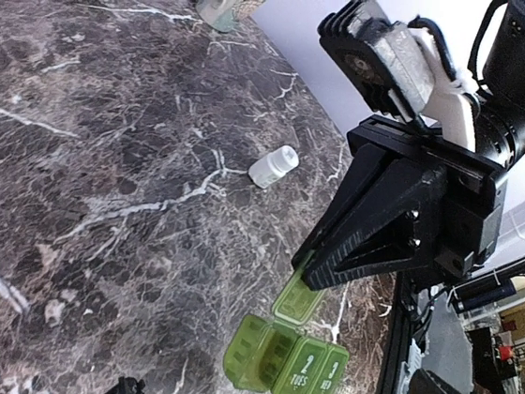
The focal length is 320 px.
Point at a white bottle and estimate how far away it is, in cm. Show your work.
Pixel: (281, 161)
Endpoints: (252, 180), (295, 152)
Span in pixels = sqrt((295 - 252)**2 + (180 - 152)**2) = 51 px
True span ~ 5.6 cm
Distance from the camera = focal length * true span / span in pixels = 320 * 5.6 / 51 = 35.1 cm
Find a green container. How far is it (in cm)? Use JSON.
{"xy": [324, 385], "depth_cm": 18.5}
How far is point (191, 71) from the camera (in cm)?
35.0
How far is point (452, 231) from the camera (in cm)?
15.7
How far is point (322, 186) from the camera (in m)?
0.474
